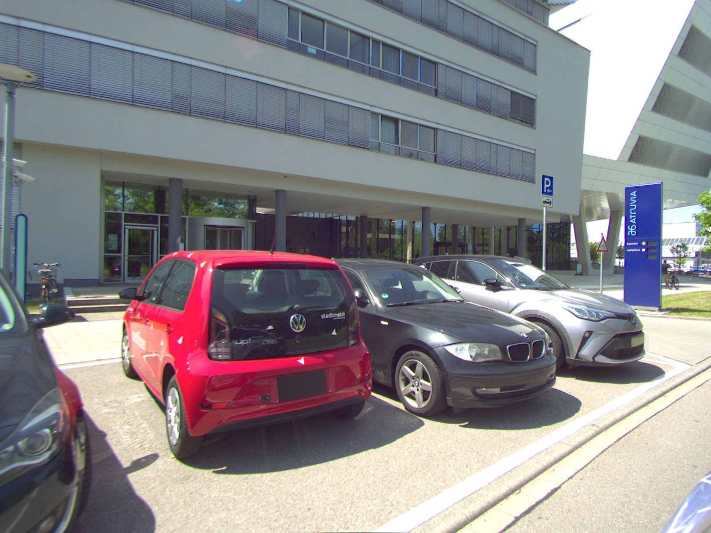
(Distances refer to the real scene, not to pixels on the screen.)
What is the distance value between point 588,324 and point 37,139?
51.0 ft

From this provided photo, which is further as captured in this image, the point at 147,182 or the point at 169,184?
the point at 147,182

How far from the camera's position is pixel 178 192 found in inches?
641

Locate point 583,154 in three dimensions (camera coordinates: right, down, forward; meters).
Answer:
(15.61, -7.37, 29.99)

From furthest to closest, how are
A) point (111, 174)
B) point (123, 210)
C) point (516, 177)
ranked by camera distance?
1. point (516, 177)
2. point (123, 210)
3. point (111, 174)

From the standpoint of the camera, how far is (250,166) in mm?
16791

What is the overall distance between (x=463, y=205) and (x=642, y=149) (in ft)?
73.8

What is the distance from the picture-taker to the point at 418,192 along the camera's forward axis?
2251 cm

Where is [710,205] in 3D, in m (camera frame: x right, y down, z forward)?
(15.05, -2.50, 18.50)

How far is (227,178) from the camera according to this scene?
17.0 m

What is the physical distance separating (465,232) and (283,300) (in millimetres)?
43080

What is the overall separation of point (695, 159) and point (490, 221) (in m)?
24.1

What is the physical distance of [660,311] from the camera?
1278 cm

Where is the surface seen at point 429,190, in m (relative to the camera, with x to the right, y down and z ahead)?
(3.71, -3.67, 21.95)

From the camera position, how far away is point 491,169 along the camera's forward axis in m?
24.7

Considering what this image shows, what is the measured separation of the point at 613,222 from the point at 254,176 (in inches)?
1692

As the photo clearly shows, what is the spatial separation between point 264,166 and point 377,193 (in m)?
6.08

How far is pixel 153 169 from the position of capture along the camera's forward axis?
15721 millimetres

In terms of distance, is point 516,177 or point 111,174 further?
point 516,177

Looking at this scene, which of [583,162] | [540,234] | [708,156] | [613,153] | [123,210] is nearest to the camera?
[123,210]

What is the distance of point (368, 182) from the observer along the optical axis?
19.8 meters

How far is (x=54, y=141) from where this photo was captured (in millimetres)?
13696

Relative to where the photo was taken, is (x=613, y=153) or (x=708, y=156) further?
(x=708, y=156)
